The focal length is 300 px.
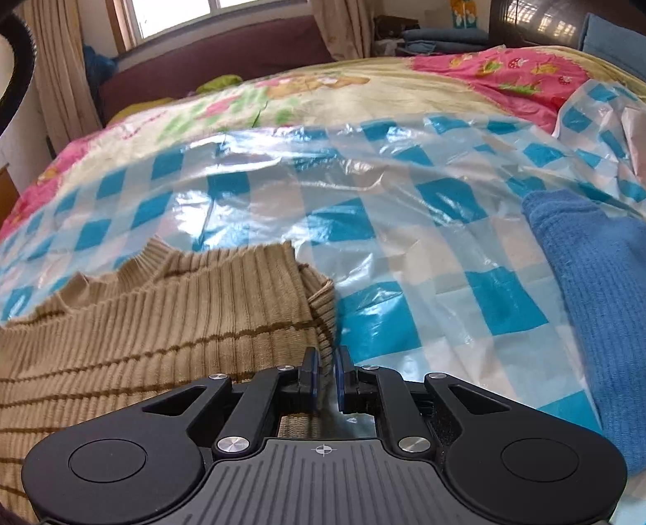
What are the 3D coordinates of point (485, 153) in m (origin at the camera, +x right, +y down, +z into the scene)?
(0.197, -0.135, 0.324)

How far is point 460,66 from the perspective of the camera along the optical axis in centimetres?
72.6

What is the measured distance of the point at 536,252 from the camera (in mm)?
224

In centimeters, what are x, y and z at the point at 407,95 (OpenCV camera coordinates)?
(17.8, -35.9, 57.6)

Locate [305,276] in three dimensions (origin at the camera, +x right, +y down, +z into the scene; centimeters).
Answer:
(-1.2, 1.0, 21.9)

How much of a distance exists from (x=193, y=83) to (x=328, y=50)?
0.910 meters

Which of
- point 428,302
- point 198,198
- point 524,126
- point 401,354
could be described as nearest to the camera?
point 401,354

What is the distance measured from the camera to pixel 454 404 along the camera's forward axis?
0.067 m

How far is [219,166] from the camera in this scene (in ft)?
1.272

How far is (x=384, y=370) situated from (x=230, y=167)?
348 mm

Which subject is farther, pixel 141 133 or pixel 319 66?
pixel 319 66

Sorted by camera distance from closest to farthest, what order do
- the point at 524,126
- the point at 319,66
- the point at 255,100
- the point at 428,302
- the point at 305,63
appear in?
the point at 428,302 < the point at 524,126 < the point at 255,100 < the point at 319,66 < the point at 305,63

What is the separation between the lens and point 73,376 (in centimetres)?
17.7

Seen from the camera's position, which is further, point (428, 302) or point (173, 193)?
point (173, 193)

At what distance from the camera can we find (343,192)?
1.006ft

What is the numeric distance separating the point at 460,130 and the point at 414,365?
0.382 m

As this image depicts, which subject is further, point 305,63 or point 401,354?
point 305,63

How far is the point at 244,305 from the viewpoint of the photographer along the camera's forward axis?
207mm

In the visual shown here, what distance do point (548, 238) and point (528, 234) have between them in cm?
2.8

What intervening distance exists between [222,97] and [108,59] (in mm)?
1781

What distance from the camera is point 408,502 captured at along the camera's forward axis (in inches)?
1.51

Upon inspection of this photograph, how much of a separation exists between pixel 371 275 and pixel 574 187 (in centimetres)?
26.7

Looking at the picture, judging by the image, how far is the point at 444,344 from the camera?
6.92 inches
